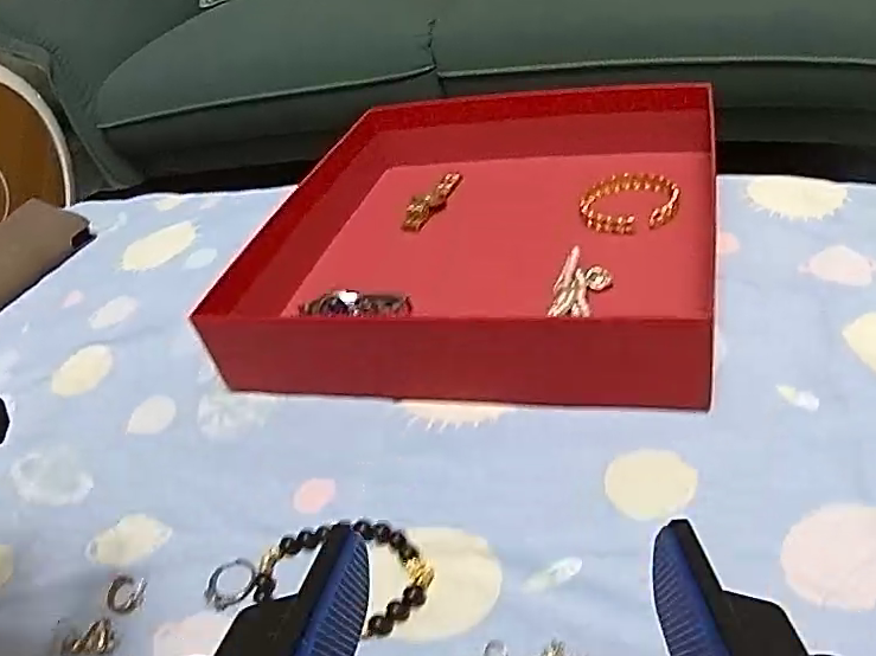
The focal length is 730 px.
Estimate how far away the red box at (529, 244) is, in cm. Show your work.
True span: about 24.6 cm
Edge pixels: (250, 241), (713, 247)
Span in pixels = sqrt((713 - 250)^2 + (247 - 241)^2) = 463 px
Distance from the camera = focal length * true span / span in pixels = 730 * 24.6 / 463 = 38.8 cm
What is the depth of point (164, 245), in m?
0.50
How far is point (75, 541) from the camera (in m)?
0.29
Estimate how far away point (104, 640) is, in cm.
24.5
